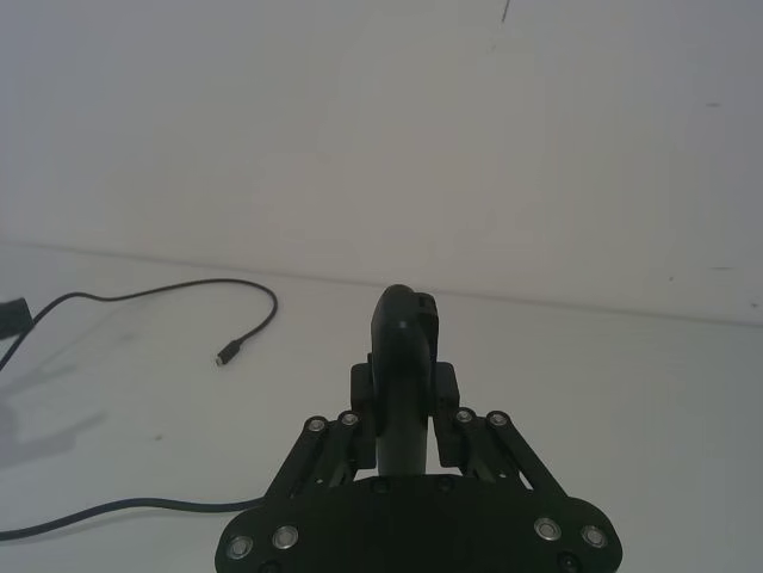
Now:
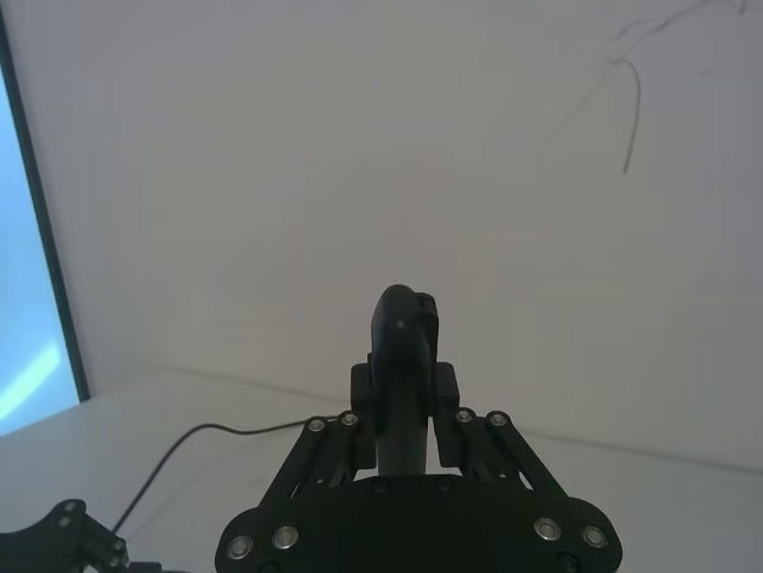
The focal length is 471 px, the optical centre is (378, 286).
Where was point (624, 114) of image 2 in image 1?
out of view
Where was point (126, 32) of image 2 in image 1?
out of view
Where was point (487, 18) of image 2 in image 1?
out of view
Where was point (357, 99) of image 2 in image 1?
out of view
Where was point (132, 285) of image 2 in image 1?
out of view
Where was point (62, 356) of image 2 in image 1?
out of view
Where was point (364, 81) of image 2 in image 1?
out of view
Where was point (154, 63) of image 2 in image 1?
out of view
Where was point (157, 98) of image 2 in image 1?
out of view
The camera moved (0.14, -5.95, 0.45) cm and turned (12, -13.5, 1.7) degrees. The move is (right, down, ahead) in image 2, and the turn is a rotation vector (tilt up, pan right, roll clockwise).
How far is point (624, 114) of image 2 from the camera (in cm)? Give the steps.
Same point in image 1: out of view, so can't triangulate
Depth by eye ≈ 42.6 cm
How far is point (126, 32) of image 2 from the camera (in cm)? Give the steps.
Same point in image 1: out of view, so can't triangulate
Depth by eye ≈ 62.7 cm
